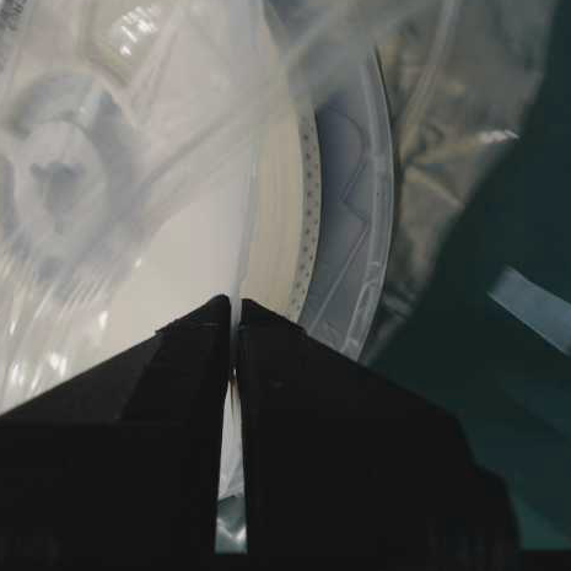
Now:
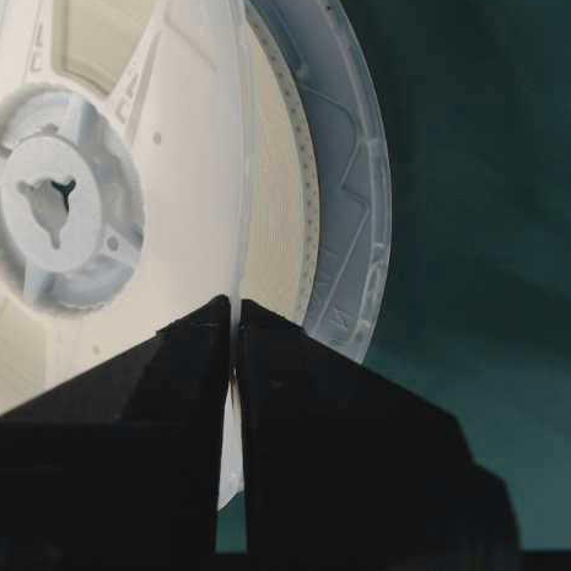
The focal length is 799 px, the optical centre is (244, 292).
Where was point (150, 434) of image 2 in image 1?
on the gripper
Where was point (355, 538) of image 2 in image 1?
on the gripper
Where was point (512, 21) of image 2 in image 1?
out of view
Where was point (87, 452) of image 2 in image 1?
on the gripper
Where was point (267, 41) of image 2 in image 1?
moved
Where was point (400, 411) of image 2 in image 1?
on the gripper
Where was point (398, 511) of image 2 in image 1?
on the gripper
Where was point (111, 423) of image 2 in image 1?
on the gripper
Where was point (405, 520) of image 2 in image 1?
on the gripper
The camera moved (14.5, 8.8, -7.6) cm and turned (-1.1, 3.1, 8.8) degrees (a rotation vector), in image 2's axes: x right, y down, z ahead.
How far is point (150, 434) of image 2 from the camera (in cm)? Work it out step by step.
In image 1: it moves with the camera, so can't triangulate
Depth: about 8.6 cm
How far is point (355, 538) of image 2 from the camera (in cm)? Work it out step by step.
In image 1: it moves with the camera, so can't triangulate
Depth: about 7.7 cm
